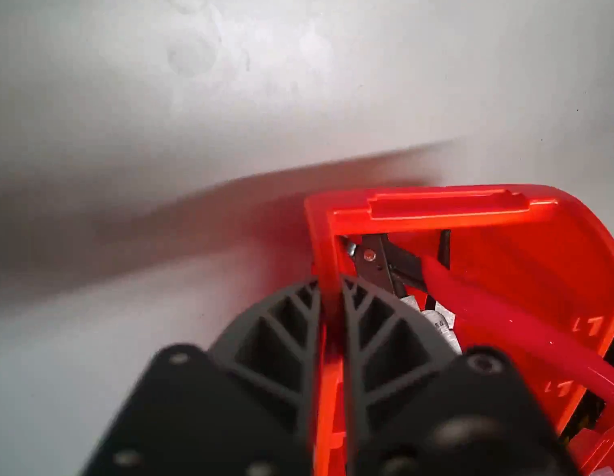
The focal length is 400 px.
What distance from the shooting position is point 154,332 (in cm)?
15.4

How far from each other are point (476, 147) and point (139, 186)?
17.0cm

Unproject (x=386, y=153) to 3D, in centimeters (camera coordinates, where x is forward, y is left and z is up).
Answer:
(17.3, -3.5, 3.7)

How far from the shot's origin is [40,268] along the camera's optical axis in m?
0.122

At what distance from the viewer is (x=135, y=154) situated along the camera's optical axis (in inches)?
4.73

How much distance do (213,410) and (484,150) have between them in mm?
198

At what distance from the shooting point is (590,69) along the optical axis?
0.776 feet

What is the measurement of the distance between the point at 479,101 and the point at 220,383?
0.183 m

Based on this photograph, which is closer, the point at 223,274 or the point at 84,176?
the point at 84,176

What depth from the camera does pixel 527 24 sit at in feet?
0.602

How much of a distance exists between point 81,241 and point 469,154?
18.5 centimetres

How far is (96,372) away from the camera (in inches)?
5.88

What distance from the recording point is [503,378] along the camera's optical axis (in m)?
0.074

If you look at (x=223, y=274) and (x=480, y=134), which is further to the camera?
(x=480, y=134)

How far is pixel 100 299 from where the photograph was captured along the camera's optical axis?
13.7cm

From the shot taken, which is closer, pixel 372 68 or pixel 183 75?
pixel 183 75

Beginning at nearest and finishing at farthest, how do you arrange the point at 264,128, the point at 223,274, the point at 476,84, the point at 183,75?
the point at 183,75
the point at 264,128
the point at 223,274
the point at 476,84

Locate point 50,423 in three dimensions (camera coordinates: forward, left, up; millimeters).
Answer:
(149, 100, -74)

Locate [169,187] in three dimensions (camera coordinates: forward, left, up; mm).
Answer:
(131, 46, 16)

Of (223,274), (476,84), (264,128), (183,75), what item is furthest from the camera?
(476,84)

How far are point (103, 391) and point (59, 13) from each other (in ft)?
0.443

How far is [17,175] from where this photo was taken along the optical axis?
10.6 cm

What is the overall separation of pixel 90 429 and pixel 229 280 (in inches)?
3.37
